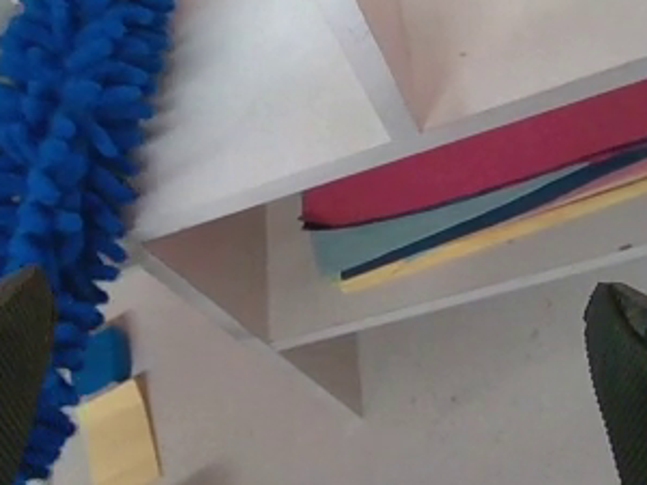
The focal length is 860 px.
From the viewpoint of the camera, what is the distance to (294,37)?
35.6cm

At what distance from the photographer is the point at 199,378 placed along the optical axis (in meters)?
0.611

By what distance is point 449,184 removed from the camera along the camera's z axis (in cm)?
42.9

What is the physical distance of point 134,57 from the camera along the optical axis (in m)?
0.345

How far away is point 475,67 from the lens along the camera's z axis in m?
0.306

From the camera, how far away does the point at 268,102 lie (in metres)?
0.344

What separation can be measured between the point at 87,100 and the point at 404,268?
0.178 m

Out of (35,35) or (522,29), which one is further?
(35,35)

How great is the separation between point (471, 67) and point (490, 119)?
0.022 meters

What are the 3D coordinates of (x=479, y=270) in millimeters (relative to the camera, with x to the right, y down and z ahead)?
(76, 13, 416)

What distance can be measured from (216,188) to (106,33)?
0.076 m

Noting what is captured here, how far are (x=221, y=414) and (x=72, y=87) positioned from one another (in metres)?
0.316

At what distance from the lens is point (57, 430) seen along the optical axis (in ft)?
0.995

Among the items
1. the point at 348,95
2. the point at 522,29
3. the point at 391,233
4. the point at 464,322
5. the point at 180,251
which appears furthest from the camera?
the point at 464,322

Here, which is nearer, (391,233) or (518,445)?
(391,233)

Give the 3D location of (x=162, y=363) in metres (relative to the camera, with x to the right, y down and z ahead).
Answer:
(-0.118, 0.088, 0.632)

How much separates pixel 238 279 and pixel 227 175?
0.353 feet

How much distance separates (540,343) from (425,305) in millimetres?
127

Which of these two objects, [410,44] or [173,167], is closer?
[410,44]

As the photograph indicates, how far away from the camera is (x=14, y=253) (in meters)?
0.301

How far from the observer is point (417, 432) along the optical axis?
523 mm

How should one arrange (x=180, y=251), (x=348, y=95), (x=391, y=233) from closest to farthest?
(x=348, y=95) → (x=180, y=251) → (x=391, y=233)

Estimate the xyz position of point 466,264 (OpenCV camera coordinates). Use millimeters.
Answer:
(70, 10, 420)
